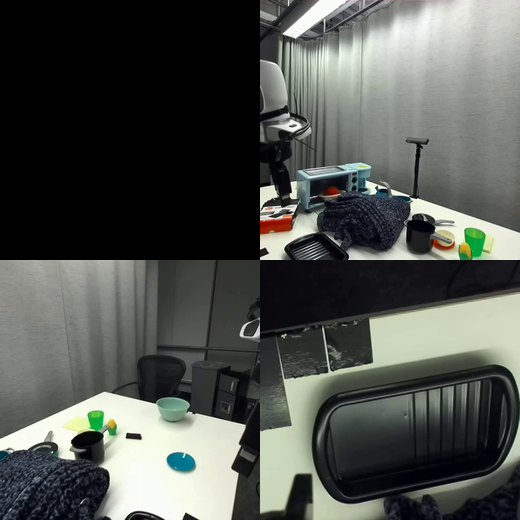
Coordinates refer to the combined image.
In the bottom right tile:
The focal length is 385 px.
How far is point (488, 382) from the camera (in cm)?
46.9
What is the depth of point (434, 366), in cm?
45.4
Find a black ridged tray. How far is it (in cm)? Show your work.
Location: (369, 431)
Endpoints: (313, 455), (519, 413)
Span in pixels = sqrt((519 - 313)^2 + (455 - 413)^2) = 210 px
Actual span ≈ 25.9 cm
Depth = focal length * actual span / span in pixels = 385 * 25.9 / 210 = 47.5 cm
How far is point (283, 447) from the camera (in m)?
0.47
